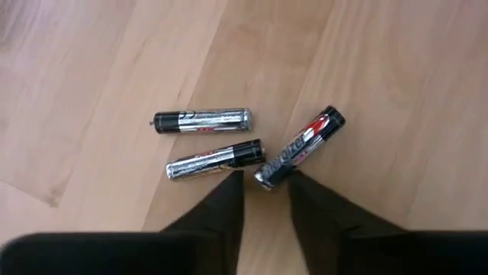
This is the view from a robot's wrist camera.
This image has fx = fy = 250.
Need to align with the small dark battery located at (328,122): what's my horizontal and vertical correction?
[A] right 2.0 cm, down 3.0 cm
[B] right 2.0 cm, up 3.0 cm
[B]
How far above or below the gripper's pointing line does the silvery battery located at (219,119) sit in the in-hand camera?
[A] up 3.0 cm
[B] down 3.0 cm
[A]
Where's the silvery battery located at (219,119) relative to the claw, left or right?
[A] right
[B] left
[B]
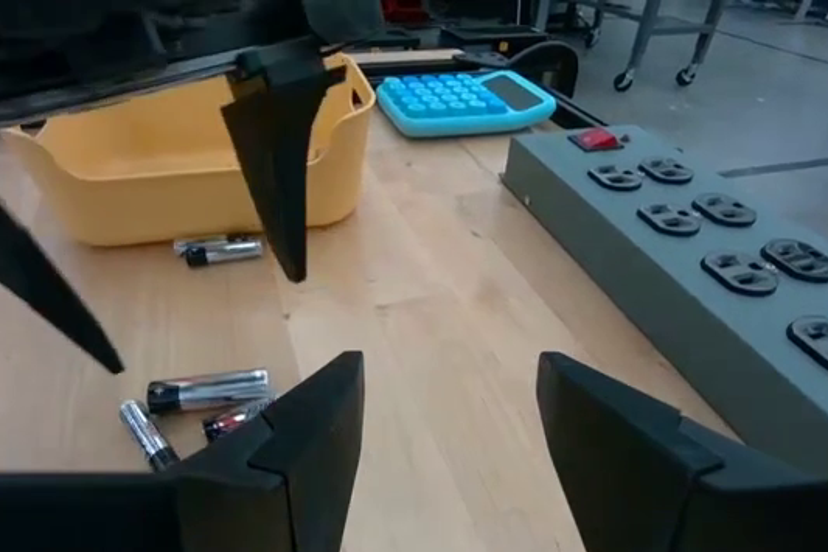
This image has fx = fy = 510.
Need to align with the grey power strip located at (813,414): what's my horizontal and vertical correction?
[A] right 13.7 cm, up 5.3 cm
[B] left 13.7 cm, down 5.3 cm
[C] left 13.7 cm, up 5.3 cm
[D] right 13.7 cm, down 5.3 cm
[D]
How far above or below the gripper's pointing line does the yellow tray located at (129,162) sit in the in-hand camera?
Up 0.8 cm.
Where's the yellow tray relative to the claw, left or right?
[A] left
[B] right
[A]
